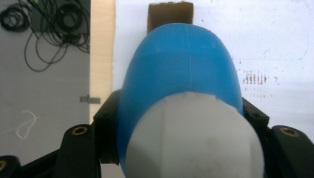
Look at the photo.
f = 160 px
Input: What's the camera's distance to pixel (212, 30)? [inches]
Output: Maybe 19.8 in.
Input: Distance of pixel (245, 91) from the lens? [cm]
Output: Maybe 50.8 cm.
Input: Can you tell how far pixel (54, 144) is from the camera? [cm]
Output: Roughly 129.3 cm from the viewpoint.
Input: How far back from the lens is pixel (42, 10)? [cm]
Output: Its depth is about 122.2 cm.
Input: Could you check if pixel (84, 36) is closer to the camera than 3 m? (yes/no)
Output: yes
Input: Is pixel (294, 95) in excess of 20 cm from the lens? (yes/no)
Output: yes
